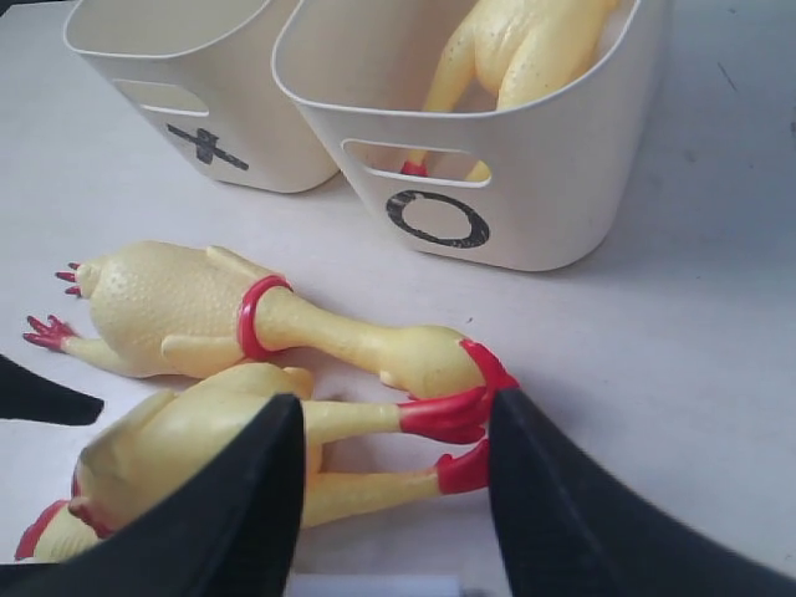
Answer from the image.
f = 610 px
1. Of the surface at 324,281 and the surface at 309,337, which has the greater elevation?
The surface at 309,337.
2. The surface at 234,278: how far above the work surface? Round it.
2 inches.
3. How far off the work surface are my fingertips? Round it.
8 inches.
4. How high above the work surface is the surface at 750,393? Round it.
0 inches.
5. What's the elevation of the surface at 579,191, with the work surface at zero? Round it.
3 inches.
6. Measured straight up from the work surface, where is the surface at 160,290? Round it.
3 inches.
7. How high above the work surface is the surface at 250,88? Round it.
4 inches.
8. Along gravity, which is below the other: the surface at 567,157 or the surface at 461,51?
The surface at 461,51.
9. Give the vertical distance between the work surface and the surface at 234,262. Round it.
2 inches.
